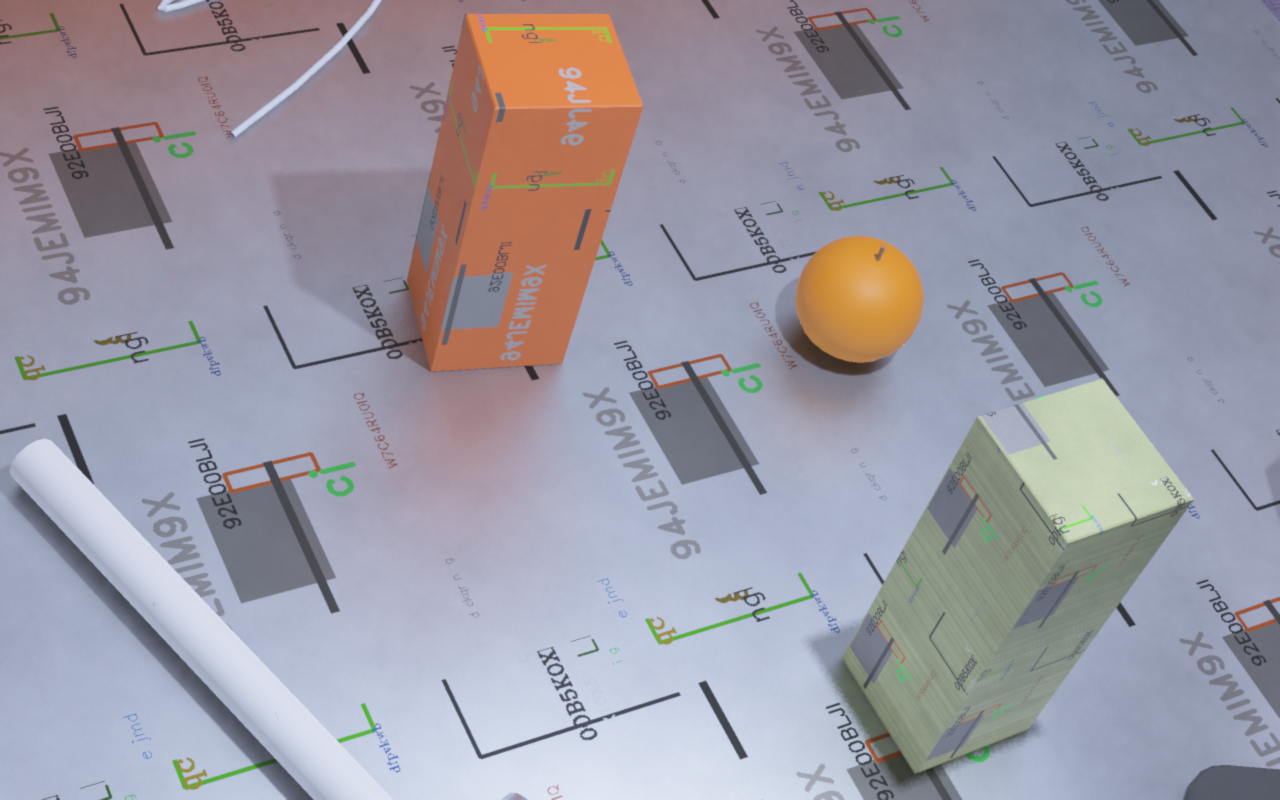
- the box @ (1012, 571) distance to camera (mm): 927
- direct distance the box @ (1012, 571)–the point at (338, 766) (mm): 309
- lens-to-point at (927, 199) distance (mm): 1305
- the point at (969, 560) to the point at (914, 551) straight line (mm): 42
